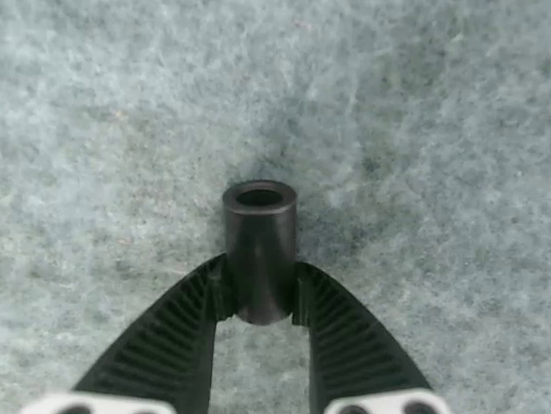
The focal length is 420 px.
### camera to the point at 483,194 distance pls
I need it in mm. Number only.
117

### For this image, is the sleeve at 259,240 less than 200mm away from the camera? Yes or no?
yes

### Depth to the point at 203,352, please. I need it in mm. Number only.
92

